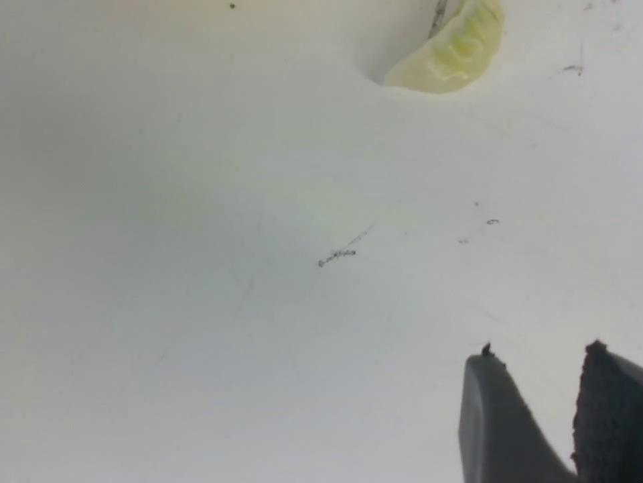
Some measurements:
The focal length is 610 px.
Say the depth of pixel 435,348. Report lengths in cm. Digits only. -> 23.5
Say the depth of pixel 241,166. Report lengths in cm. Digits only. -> 27.7
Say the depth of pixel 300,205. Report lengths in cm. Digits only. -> 26.5
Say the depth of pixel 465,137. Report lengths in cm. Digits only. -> 25.6
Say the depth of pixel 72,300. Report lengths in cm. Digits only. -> 27.9
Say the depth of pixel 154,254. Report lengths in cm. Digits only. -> 27.5
